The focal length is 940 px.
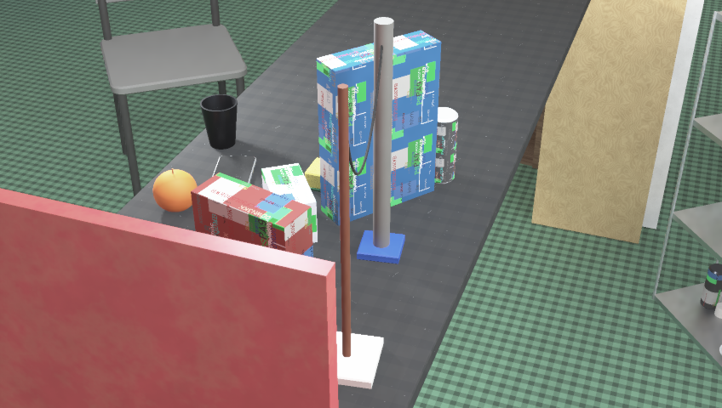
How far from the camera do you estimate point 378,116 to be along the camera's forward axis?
137.9 centimetres

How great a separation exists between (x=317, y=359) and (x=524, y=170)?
8.688 feet

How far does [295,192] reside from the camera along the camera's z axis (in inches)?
60.10

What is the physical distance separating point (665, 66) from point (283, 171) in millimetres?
1515

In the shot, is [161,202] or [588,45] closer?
[161,202]

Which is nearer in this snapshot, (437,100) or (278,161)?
(437,100)

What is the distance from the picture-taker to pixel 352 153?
1.526m

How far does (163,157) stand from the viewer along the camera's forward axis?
3.472 metres

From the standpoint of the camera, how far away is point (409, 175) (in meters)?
1.625

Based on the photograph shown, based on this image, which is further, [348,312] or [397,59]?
[397,59]

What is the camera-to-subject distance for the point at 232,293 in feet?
2.704

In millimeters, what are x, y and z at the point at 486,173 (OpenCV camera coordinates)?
(232, -56, 1727)

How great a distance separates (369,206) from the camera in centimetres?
160.7

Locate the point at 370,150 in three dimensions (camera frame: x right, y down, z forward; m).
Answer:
(0.016, -0.088, 1.547)

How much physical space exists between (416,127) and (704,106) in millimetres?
2584

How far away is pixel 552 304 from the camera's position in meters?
2.759

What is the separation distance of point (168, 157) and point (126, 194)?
26.9 centimetres
